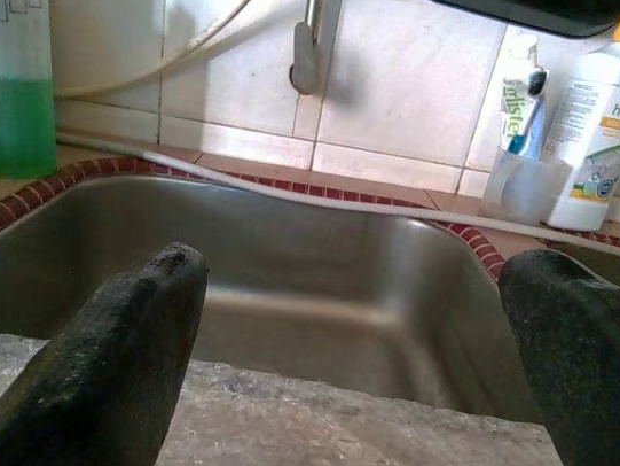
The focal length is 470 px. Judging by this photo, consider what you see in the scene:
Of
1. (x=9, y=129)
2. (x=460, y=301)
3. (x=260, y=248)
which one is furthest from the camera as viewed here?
(x=260, y=248)

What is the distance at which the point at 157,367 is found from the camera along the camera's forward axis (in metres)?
0.074

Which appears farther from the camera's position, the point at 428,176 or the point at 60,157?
the point at 428,176

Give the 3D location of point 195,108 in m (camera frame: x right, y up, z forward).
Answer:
(-0.137, 0.148, 0.553)

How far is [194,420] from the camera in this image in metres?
0.169

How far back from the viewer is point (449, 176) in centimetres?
59.6

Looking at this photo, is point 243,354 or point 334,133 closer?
point 243,354

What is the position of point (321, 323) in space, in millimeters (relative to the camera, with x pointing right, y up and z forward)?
(13, -105, 539)

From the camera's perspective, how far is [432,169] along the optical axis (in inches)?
23.30

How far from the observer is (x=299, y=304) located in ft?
1.794

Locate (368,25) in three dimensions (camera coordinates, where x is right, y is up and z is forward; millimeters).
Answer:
(66, 234, 525)

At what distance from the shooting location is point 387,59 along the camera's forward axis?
539 millimetres

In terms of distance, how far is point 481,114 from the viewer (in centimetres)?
56.6

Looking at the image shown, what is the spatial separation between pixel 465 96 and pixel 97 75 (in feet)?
1.424

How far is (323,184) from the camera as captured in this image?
543 mm

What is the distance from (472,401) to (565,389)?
35.2 centimetres

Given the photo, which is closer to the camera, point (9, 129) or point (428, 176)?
point (9, 129)

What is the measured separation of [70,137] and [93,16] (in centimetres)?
13.8

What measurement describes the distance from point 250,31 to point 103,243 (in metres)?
0.283

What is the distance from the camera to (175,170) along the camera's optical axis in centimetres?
50.2

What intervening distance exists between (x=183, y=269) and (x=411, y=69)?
0.518m

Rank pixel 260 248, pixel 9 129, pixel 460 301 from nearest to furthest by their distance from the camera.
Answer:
pixel 9 129 < pixel 460 301 < pixel 260 248

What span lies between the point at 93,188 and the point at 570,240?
0.501 metres
